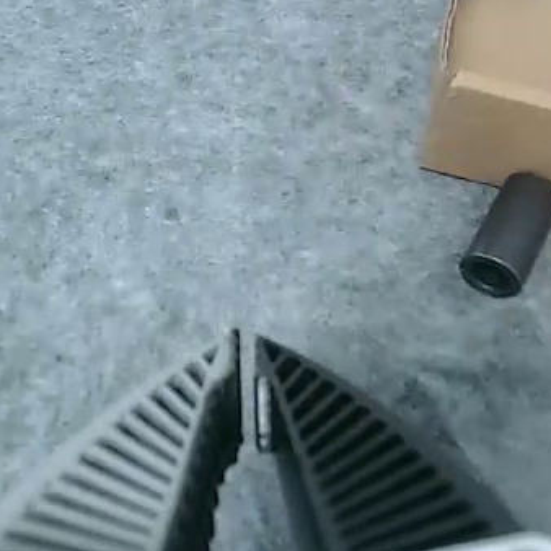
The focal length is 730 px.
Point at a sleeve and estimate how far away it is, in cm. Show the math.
Pixel: (509, 233)
Endpoints: (482, 292), (540, 176)
Size in pixels = √((540 - 482)² + (292 - 176)²) = 130 px
Real size ≈ 3.7 cm
Distance = focal length × real size / size in pixels = 730 × 3.7 / 130 = 20.8 cm
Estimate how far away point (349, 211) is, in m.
0.21
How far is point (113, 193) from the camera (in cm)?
20.3
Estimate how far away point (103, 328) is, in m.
0.18
